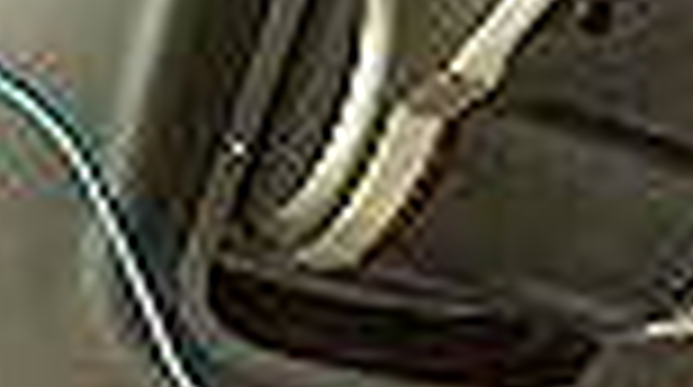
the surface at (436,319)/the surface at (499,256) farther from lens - The surface at (436,319)
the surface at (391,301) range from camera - 40.3 centimeters
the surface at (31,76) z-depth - 27.2 centimeters
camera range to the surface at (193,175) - 28.6 centimeters
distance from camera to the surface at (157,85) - 28.8 centimeters
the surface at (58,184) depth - 28.3 centimeters
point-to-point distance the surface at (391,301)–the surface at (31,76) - 20.9 centimeters
